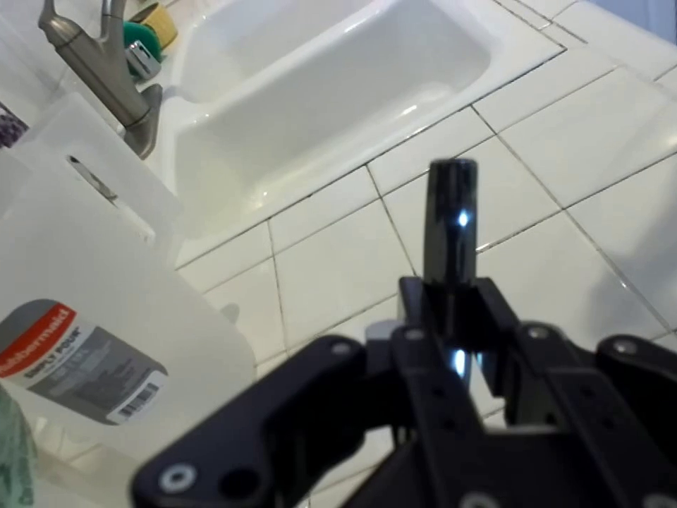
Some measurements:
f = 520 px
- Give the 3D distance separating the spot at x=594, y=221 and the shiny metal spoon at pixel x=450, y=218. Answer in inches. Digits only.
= 8.6
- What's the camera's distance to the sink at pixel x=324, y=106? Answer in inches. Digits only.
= 31.8
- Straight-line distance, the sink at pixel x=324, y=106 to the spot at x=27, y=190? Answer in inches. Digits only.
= 23.6
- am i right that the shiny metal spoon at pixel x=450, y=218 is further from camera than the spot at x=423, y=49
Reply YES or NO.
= NO
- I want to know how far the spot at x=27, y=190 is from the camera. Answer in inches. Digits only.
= 10.1
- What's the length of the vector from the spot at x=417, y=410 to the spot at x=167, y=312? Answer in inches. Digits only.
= 10.3
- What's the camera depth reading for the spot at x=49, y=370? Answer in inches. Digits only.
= 10.6
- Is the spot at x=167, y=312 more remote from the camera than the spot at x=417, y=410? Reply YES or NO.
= YES
